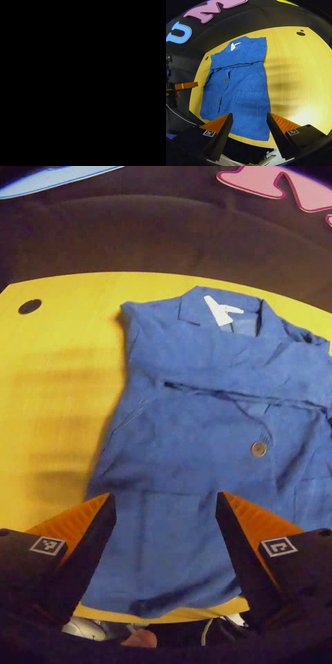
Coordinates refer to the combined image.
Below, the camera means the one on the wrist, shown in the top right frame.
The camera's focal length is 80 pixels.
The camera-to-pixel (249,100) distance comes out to 270 mm.
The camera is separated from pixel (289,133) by 60 mm.
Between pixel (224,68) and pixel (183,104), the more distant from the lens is pixel (183,104).
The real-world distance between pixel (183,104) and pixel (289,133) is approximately 1328 mm.
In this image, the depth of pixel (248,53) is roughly 349 mm.
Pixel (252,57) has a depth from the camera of 328 mm.
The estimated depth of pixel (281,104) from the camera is 219 mm.
